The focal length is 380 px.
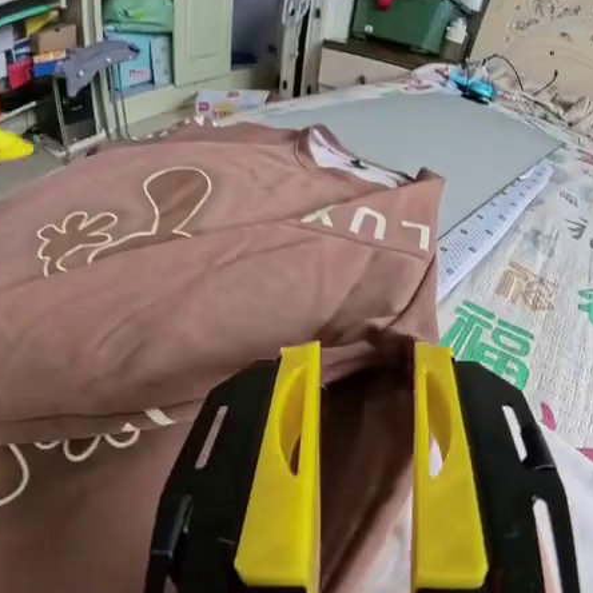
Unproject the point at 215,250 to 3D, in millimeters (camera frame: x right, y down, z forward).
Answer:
(-89, -51, 416)

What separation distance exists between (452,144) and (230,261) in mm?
664

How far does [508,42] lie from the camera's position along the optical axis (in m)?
1.63

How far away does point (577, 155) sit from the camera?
1.03 m

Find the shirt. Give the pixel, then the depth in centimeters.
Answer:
(124, 281), 37.6 centimeters

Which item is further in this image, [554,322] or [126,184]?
[126,184]

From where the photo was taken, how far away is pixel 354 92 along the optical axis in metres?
1.11

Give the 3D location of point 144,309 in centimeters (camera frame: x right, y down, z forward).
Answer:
(-14.3, 0.9, 34.7)

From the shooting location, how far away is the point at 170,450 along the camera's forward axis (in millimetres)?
251

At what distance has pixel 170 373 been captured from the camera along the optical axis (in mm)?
297

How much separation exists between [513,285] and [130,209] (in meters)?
0.52

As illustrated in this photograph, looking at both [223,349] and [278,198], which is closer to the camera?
[223,349]

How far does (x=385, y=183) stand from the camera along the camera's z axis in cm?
57.1

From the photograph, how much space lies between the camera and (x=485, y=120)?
1.06 m

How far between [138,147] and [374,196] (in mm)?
428

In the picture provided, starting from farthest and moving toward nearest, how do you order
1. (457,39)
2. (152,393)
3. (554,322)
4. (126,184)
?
(457,39)
(126,184)
(554,322)
(152,393)

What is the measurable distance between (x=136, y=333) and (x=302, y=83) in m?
2.26

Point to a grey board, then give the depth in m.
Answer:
(418, 142), 0.785 m

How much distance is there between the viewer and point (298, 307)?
0.36 meters
